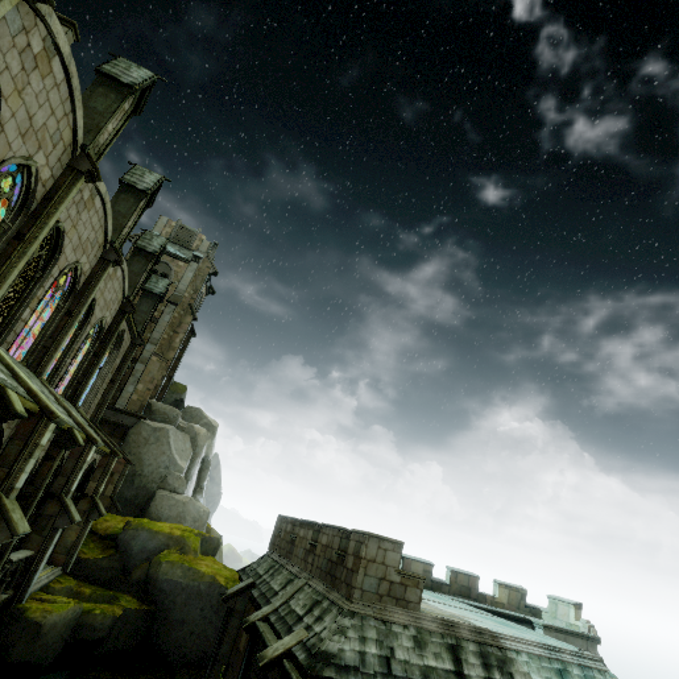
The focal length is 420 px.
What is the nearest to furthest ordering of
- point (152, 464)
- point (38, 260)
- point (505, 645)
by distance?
1. point (505, 645)
2. point (38, 260)
3. point (152, 464)

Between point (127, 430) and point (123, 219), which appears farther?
point (127, 430)

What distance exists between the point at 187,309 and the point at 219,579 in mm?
22013

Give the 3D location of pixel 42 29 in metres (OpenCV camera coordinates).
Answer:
(-7.35, -7.71, 10.88)

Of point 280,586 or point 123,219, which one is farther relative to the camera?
point 123,219

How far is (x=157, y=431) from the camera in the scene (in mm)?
30708

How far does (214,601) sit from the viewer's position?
2085cm

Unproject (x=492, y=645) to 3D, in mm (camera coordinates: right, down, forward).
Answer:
(4717, 9396, 12739)

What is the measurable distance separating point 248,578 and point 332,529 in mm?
8453

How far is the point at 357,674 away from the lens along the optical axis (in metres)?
10.6

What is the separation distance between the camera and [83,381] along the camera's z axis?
23110 millimetres

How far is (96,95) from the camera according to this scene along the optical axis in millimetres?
15128

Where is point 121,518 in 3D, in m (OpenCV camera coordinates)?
(-12.86, 10.63, 25.71)

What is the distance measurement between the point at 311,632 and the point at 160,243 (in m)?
23.2

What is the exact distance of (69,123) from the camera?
13.5 meters

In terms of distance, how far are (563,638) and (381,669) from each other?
19514 millimetres

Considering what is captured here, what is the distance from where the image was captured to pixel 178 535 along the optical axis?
77.2 feet

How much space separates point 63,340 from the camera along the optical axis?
18.1 meters

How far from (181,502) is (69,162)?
74.5ft

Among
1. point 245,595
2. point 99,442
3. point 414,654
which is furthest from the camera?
point 245,595

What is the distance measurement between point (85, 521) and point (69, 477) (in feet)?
20.5

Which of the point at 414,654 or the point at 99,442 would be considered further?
the point at 99,442

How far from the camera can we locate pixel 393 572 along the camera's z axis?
42.3 feet
